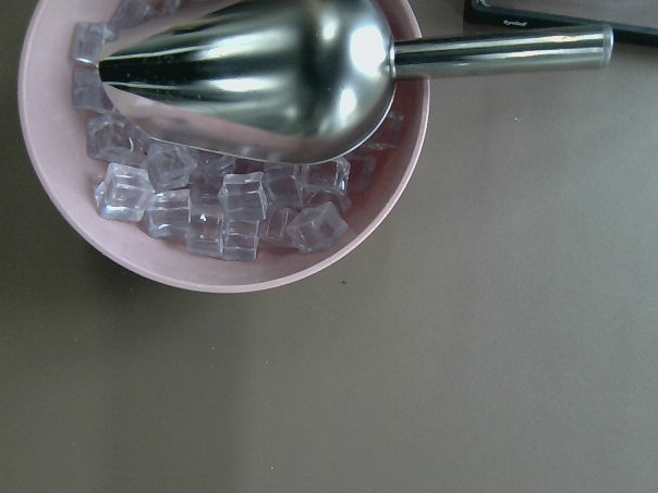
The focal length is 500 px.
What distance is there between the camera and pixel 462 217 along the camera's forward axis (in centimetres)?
34.7

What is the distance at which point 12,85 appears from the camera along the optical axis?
339mm

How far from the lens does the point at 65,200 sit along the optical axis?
246mm

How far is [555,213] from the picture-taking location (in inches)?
13.76

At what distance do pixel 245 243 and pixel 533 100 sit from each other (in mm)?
224

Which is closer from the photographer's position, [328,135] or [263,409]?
[328,135]

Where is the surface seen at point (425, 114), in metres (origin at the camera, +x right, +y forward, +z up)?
(0.048, 0.251, 0.066)

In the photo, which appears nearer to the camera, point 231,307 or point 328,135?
point 328,135

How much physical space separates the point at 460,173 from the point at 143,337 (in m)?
0.242

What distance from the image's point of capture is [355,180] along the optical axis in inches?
11.68

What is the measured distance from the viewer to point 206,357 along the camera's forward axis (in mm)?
338

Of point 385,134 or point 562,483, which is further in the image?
point 562,483

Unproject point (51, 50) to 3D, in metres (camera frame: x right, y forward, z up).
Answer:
(-0.140, 0.256, 0.099)

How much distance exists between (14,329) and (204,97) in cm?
21.3

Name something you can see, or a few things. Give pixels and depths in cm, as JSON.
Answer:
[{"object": "pink ice bowl", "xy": [221, 263], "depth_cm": 28.7}, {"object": "metal scoop", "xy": [254, 69], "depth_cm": 23.8}]

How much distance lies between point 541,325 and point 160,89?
283mm

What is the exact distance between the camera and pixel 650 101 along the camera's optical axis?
355mm

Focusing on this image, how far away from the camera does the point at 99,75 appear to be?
0.268 meters
